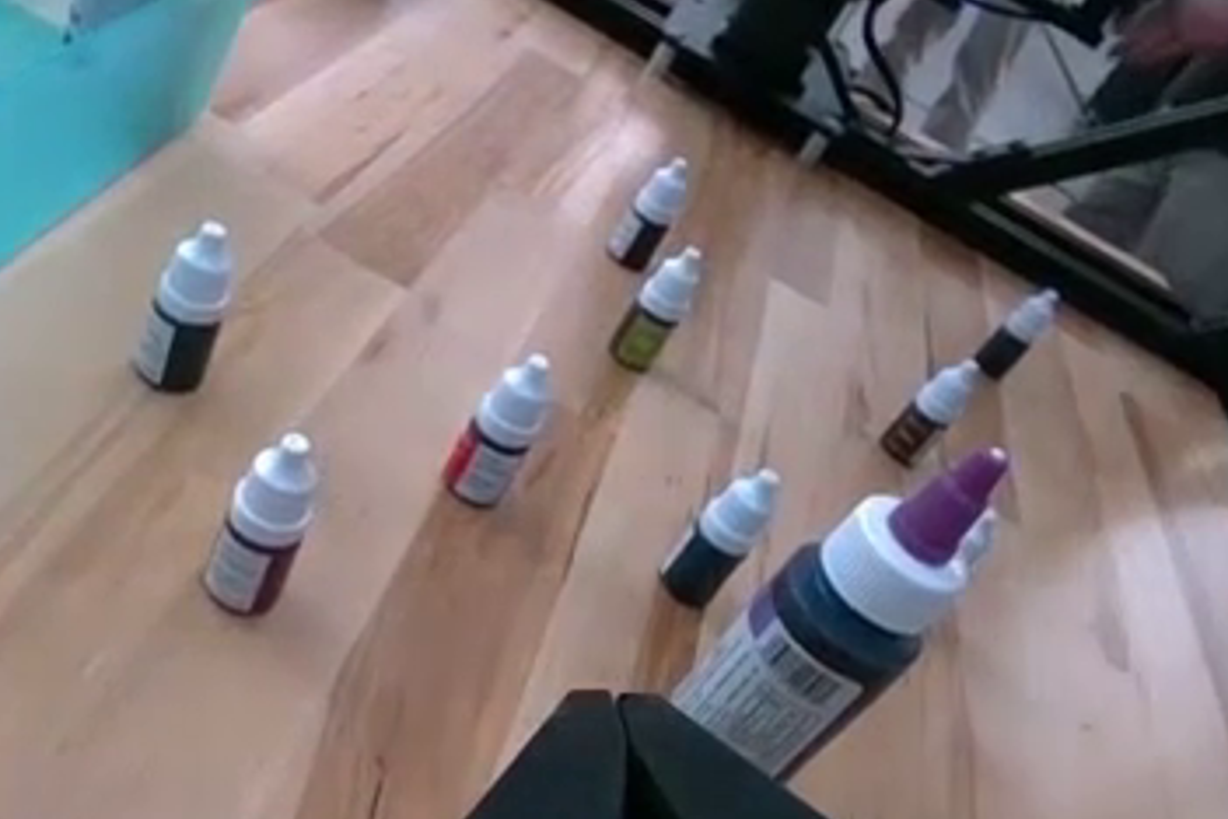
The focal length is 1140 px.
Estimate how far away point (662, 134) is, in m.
0.609
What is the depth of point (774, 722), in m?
0.251
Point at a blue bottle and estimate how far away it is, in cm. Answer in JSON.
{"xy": [816, 649], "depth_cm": 23.6}
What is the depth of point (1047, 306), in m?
0.548
